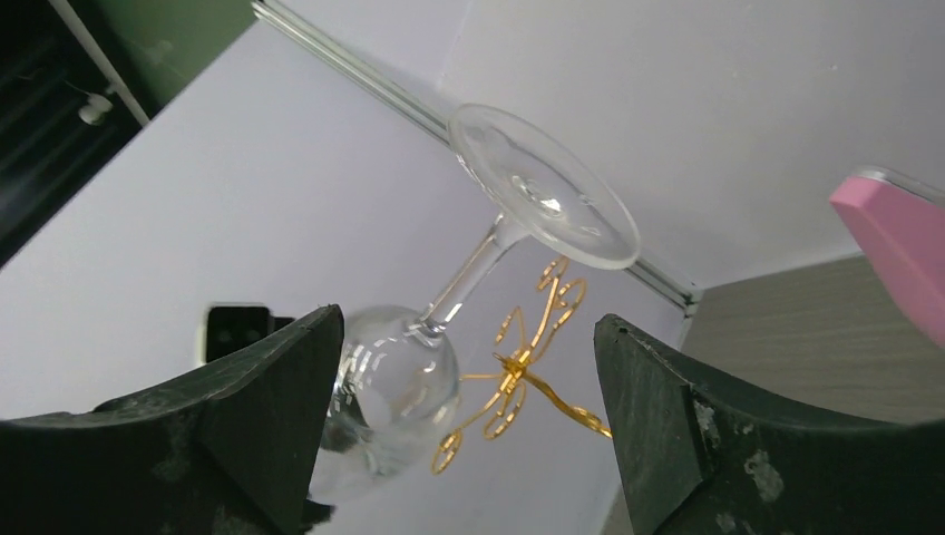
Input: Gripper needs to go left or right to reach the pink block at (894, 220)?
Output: Right
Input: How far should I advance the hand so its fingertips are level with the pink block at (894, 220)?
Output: 18.5 cm
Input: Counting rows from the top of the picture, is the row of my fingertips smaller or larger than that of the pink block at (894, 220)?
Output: Larger
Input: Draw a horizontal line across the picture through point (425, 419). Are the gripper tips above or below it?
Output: Above
